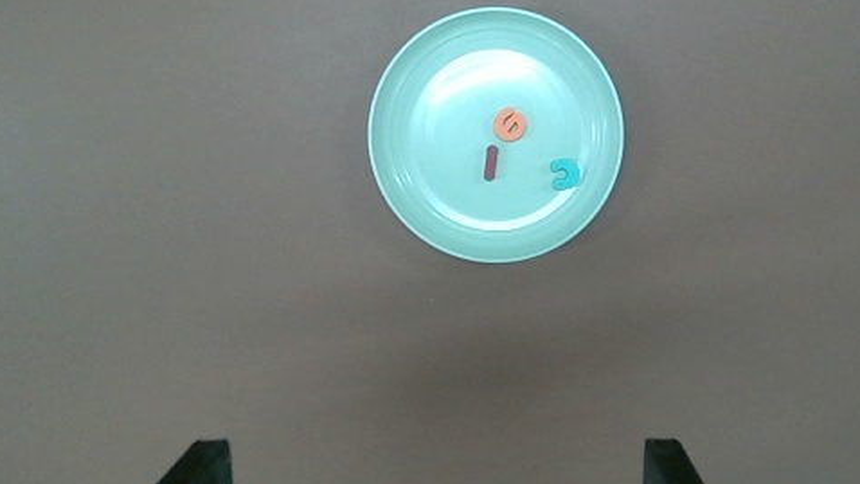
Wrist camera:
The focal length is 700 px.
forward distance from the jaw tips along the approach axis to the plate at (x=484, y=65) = 39.9 cm
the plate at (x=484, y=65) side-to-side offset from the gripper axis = Right by 1.0 cm
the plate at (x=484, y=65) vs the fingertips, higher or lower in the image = Higher
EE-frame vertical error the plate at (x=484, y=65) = Up by 12.7 cm
